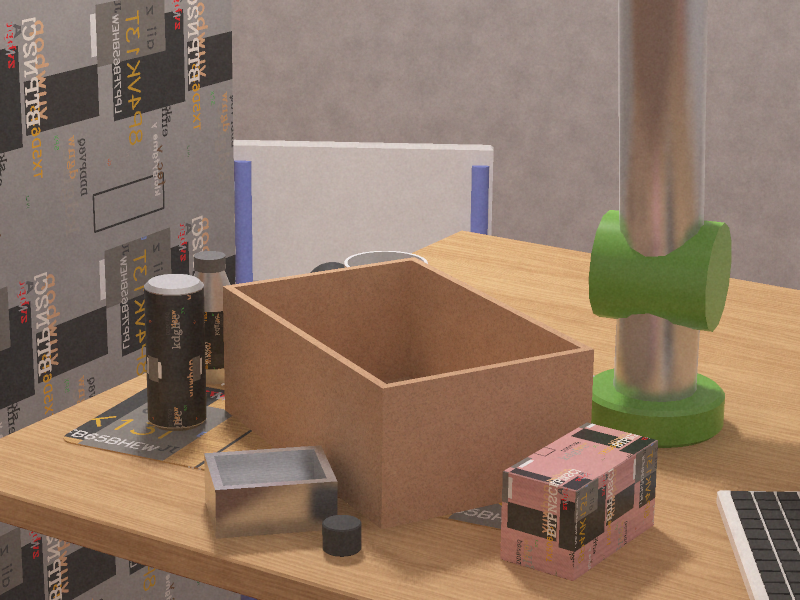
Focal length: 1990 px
Before I do anything, I need to know how wide the tray at <269, 491> is.
=> About 0.1 m.
how far apart the box at <578, 500> and the can at <175, 352>
=> About 0.4 m.
